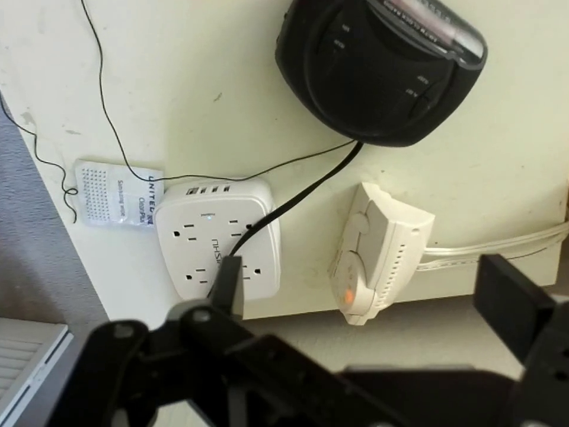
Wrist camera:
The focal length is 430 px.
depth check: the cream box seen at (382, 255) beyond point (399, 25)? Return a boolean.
True
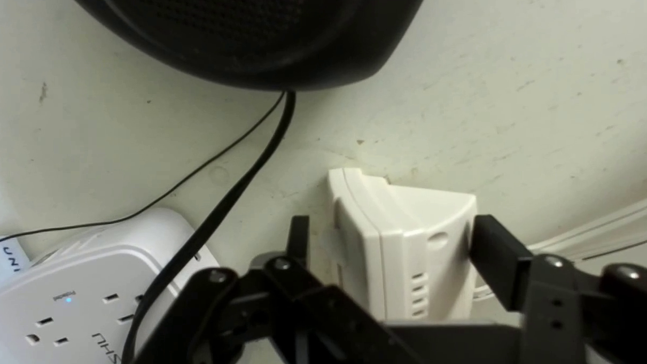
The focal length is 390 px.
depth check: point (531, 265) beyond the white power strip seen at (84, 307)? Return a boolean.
False
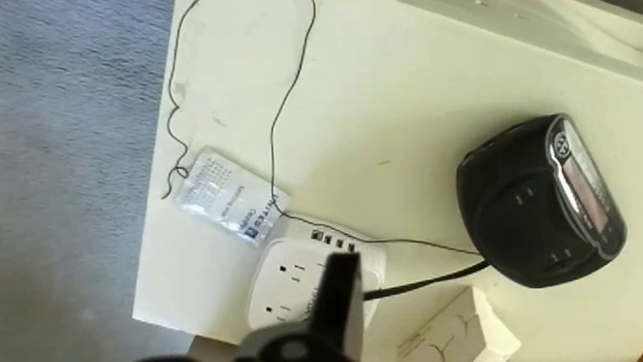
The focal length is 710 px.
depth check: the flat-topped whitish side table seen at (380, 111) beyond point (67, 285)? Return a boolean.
False
